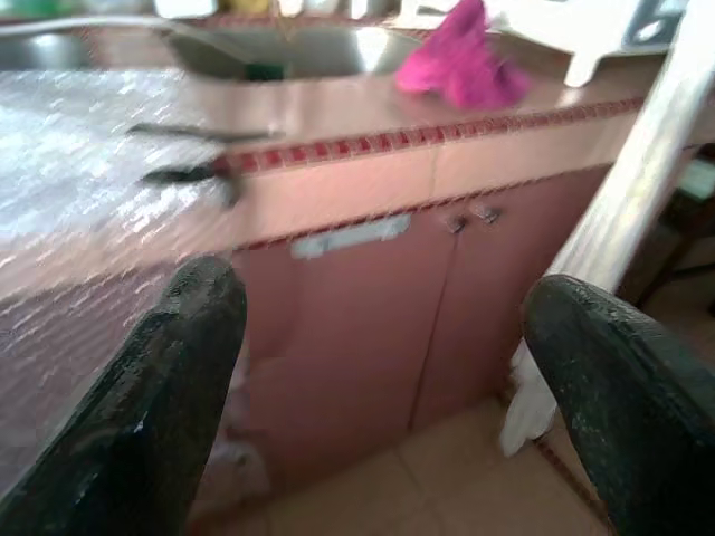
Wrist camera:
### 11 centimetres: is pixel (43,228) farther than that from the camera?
yep

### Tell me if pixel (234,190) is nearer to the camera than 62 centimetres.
yep

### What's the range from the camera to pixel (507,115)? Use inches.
18 inches

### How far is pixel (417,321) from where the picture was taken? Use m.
0.68 metres

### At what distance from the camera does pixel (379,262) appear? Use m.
0.55 metres

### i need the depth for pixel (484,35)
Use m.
0.46 metres

